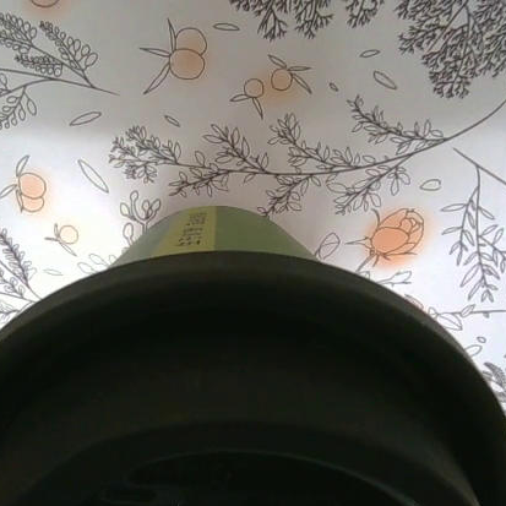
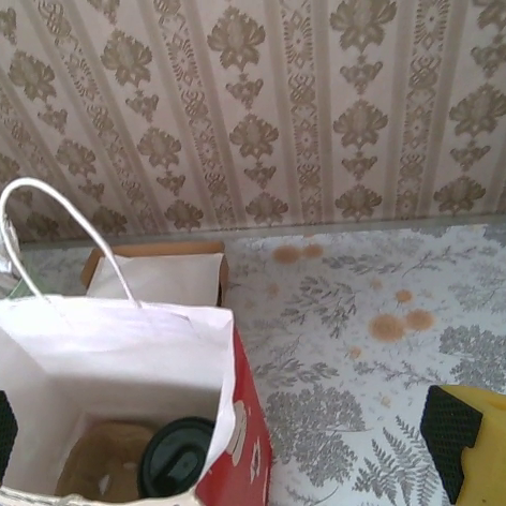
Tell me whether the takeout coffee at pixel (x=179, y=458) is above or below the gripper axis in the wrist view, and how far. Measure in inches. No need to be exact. 9 inches down.
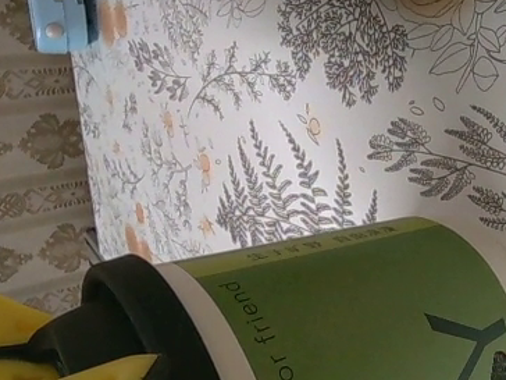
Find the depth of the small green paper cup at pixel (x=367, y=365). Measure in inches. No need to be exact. Approximately 5 inches.
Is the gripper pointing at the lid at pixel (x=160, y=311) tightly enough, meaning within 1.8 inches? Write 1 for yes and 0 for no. 1
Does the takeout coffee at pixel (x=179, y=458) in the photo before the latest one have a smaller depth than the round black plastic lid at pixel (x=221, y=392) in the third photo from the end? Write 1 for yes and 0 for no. 0
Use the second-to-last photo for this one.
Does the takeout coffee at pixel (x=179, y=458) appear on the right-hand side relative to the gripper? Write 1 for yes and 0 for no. 0
